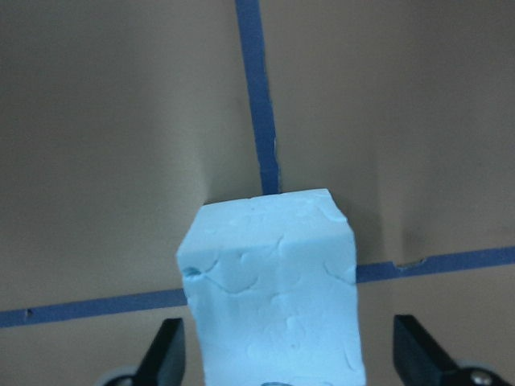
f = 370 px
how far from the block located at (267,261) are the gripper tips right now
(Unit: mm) 52
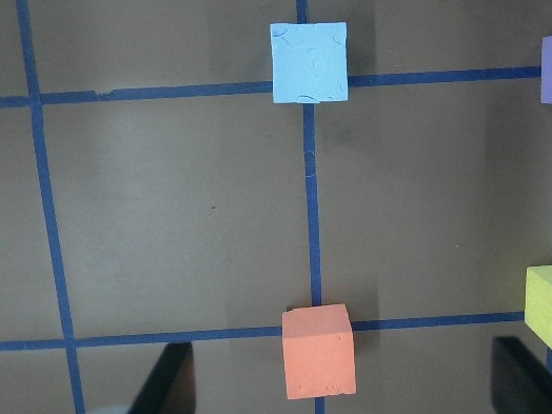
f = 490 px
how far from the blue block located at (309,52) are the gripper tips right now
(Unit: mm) 267
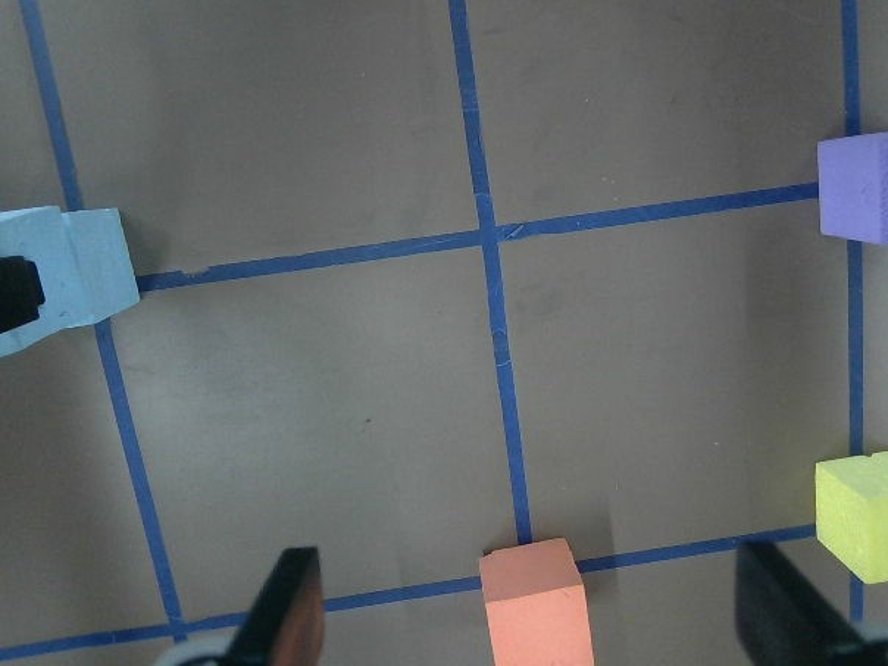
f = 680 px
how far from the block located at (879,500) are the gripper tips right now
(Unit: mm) 355
